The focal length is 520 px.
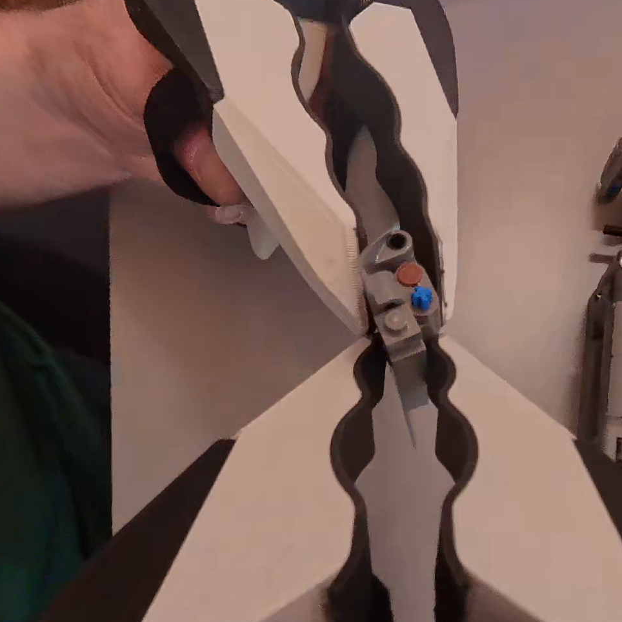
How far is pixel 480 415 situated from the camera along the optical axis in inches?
3.69

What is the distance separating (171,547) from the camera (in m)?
0.07

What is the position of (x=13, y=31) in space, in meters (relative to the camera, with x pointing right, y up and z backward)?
(-0.114, 0.107, -0.255)

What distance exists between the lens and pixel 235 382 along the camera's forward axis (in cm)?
26.8

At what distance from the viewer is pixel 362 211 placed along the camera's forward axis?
18.7cm

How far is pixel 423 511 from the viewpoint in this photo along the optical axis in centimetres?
22.3

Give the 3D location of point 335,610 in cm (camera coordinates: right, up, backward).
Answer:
(0.3, -4.1, -6.5)

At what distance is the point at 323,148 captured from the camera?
140mm

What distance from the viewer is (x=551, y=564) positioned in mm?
62

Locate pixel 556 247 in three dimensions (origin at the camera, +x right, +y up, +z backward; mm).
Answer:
(131, 32, -264)

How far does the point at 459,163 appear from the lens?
29.6 cm

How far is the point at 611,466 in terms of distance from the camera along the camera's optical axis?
0.08 m
